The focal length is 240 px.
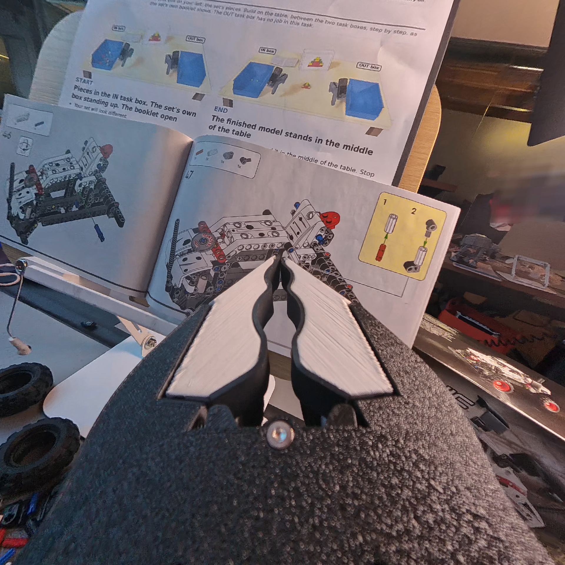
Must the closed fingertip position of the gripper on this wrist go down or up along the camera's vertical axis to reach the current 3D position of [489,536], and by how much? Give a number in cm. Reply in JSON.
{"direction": "down", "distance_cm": 5.7}

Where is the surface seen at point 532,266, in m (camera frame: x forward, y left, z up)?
(1.312, -1.382, 0.087)

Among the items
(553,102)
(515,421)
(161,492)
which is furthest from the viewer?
(553,102)

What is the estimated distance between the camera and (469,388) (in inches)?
8.41

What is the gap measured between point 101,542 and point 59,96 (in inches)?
12.15

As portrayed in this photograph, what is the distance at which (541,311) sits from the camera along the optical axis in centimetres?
132.0

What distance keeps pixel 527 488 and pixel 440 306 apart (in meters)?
2.02

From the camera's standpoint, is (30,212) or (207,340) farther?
(30,212)

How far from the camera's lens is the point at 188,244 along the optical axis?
6.36 inches

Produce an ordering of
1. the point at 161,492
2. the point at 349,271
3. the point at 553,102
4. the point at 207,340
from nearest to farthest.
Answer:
the point at 161,492
the point at 207,340
the point at 349,271
the point at 553,102

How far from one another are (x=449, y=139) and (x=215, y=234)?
376.0cm

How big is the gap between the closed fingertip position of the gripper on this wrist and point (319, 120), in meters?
0.10

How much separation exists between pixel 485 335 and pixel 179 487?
199.6 cm

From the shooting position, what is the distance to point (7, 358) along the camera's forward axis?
0.29m

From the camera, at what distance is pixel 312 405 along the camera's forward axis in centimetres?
7.4

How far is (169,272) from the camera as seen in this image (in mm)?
165

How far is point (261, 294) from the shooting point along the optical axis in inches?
3.96

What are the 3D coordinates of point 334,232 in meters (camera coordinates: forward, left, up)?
(0.152, -0.034, 0.032)

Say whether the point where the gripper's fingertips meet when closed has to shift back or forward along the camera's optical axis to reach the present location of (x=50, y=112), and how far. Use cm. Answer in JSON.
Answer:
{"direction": "forward", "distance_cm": 4.3}

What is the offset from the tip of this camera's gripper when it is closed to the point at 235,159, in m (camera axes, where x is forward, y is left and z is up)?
(0.004, 0.031, 0.066)

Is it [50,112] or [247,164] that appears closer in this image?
[247,164]

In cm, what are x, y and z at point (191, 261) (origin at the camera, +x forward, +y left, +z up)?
(16.0, 6.1, 1.4)

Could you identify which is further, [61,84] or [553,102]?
[553,102]

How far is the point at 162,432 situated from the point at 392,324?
0.14 meters

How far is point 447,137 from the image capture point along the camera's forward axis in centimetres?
283.9

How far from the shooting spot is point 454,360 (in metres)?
0.23

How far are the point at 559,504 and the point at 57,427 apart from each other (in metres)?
0.42
